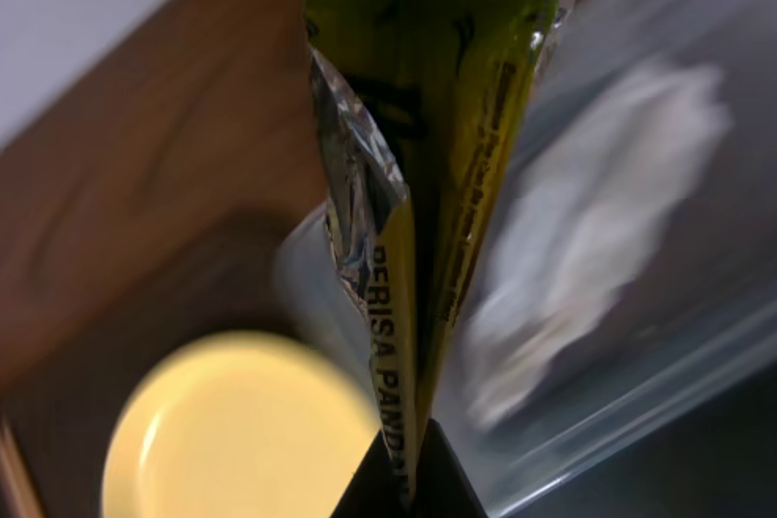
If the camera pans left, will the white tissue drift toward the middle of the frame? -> no
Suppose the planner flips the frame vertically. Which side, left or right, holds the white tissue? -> right
